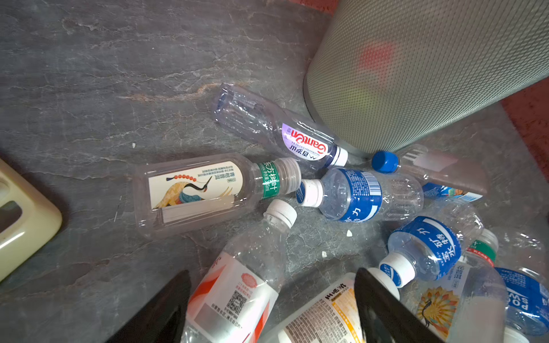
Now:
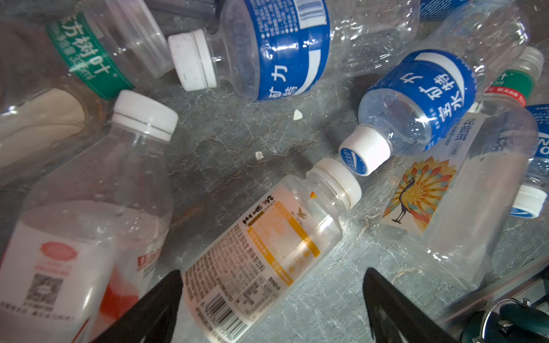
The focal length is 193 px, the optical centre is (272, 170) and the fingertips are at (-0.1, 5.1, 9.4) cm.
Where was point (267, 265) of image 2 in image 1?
[348, 332]
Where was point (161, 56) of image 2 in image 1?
[296, 185]
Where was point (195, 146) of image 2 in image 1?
[287, 237]
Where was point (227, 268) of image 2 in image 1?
[322, 327]
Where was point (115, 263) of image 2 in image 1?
[269, 298]
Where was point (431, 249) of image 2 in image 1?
out of view
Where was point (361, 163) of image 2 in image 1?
[397, 277]
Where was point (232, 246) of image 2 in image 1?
[323, 312]
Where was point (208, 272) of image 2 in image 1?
[307, 328]
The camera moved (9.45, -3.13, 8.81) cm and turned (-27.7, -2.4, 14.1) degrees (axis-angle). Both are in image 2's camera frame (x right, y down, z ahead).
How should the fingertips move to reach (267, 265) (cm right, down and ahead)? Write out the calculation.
Same point in image 1: (348, 332)
Lens distortion: small
Corrected for the turn = (348, 332) rotated by (27.7, 2.4, -14.1) degrees = (361, 196)
Shift in x = 361 - 267 = 94 px
Pixels from centre = 361 - 272 = 89 px
Depth = (focal length * move right - pixels from centre * move ahead) / shift = (193 * 9.45 - 89 * 8.81) / 94 = (1823.85 - 784.09) / 94 = 1039.76 / 94 = 11.1 cm
Right of the camera ~ -0.3 cm
Down from the camera ~ 5.1 cm
From the fingertips = (right, down, depth) - fingertips = (-0.3, 5.1, 11.1) - (-0.1, 5.1, 9.4) = (-0.2, 0.0, 1.7) cm
Would closing now pinch that exact spot? maybe
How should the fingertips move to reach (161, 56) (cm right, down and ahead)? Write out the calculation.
Same point in image 1: (296, 185)
Lens distortion: small
Corrected for the turn = (296, 185) rotated by (27.7, 2.4, -14.1) degrees = (298, 79)
Shift in x = 298 - 161 = 137 px
Pixels from centre = 298 - 272 = 26 px
Depth = (focal length * move right - pixels from centre * move ahead) / shift = (193 * 9.45 - 26 * 8.81) / 137 = (1823.85 - 229.06) / 137 = 1594.79 / 137 = 11.6 cm
Right of the camera ~ -6.7 cm
Down from the camera ~ -6.4 cm
From the fingertips = (right, down, depth) - fingertips = (-6.7, -6.4, 11.6) - (-0.1, 5.1, 9.4) = (-6.6, -11.5, 2.2) cm
Would closing now pinch that exact spot? no
